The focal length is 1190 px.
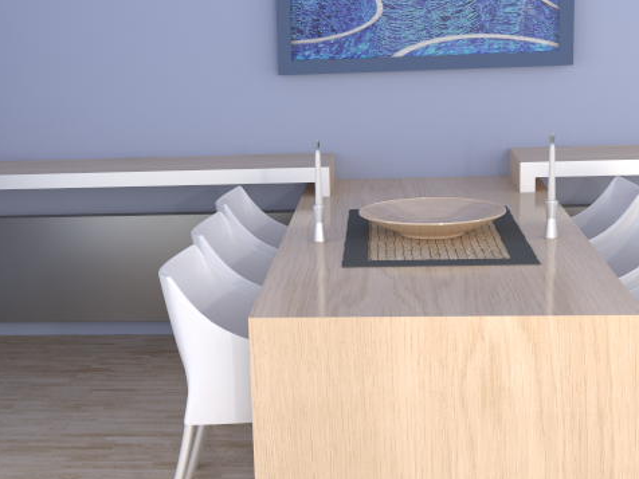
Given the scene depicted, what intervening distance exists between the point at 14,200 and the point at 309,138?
1410 millimetres

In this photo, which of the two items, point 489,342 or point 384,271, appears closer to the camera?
point 489,342

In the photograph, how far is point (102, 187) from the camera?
5443mm

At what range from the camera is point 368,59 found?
519 centimetres

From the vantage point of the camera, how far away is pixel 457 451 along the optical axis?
313 centimetres

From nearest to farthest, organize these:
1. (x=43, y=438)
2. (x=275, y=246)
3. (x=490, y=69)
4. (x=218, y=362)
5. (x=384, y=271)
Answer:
1. (x=218, y=362)
2. (x=384, y=271)
3. (x=43, y=438)
4. (x=275, y=246)
5. (x=490, y=69)

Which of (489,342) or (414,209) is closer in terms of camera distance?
(489,342)

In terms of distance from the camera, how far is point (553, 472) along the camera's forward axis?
3.13m

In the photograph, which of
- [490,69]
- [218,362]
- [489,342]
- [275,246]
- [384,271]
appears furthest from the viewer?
[490,69]

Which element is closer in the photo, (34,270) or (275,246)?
(275,246)

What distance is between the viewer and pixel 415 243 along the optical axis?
12.9ft

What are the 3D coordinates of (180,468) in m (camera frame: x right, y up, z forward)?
(-0.39, -0.65, 3.35)

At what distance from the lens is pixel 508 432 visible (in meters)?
3.11

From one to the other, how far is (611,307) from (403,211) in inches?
49.7

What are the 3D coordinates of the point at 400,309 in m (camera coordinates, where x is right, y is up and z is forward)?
(0.21, -0.18, 3.14)

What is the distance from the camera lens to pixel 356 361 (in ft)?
10.2

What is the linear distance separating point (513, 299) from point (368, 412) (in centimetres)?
49

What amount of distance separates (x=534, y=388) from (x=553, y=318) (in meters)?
0.19

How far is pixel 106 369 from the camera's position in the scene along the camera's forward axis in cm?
504

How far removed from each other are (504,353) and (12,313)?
310 cm

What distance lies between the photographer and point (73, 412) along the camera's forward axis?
14.8ft

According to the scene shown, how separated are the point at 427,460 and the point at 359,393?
0.25 metres

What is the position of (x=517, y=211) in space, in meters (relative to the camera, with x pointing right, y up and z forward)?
(0.73, 0.10, 4.47)
